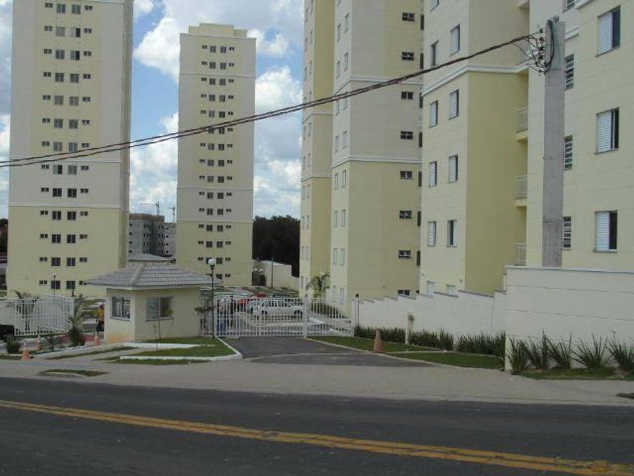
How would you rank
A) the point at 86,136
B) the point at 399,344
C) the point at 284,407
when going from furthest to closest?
the point at 86,136, the point at 399,344, the point at 284,407

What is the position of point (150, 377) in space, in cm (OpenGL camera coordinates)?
(-380, -318, -1631)

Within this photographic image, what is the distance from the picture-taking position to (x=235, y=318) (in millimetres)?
29500

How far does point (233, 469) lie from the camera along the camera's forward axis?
282 inches

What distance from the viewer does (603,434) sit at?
828 centimetres

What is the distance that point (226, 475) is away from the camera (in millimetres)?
6922

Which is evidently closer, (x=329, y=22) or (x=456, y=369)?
(x=456, y=369)

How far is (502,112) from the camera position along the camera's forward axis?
99.3 feet

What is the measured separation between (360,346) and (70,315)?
50.5ft

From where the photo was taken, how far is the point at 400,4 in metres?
48.3

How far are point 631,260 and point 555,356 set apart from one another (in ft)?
24.6

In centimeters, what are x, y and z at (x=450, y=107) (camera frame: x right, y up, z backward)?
(598, 583, -3183)

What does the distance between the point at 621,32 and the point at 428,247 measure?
51.6 ft

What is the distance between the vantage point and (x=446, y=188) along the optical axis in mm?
32219

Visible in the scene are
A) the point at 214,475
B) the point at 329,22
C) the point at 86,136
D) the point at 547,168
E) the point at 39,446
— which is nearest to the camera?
the point at 214,475

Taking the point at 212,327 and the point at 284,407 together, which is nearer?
the point at 284,407

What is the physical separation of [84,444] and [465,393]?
245 inches

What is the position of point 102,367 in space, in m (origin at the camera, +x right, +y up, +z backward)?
(-5.72, -3.43, -18.94)

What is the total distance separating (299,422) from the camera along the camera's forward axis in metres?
9.61

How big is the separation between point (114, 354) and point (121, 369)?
496 centimetres

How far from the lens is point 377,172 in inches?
1909

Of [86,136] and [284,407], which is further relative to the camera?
[86,136]

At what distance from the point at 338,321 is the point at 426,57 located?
13532mm
